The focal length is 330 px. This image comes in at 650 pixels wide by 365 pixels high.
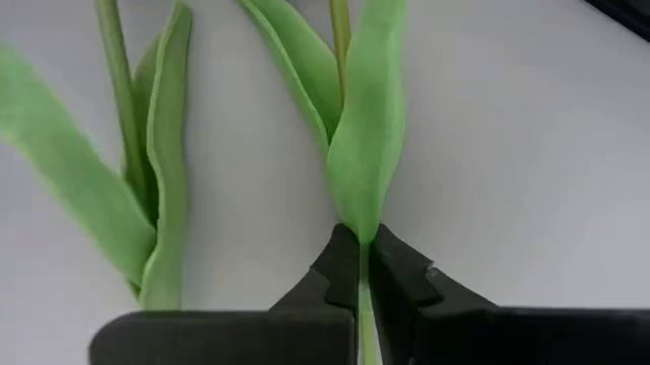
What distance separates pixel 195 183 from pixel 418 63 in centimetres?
7.6

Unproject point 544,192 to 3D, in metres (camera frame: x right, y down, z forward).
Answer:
(0.066, 0.002, 0.099)

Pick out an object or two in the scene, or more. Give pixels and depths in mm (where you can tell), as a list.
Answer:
- broad leaf (366, 152): 96 mm
- thin green stem (361, 295)

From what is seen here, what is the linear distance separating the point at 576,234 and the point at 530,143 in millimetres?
35

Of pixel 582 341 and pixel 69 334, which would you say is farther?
pixel 69 334

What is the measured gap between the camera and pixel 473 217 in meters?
0.10

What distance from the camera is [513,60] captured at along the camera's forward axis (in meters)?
0.09

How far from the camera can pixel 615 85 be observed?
0.09 m

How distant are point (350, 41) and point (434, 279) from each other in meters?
0.07

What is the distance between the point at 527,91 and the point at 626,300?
0.08 meters

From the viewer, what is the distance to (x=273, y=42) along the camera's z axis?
93mm

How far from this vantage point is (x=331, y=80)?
10.1 centimetres

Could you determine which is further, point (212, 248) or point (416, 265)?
point (212, 248)

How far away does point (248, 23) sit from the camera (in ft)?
0.31

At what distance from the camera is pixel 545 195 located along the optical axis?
0.327 feet

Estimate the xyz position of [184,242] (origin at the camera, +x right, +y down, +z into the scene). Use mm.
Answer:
(-48, 19, 109)

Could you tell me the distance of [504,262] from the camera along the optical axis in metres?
0.10
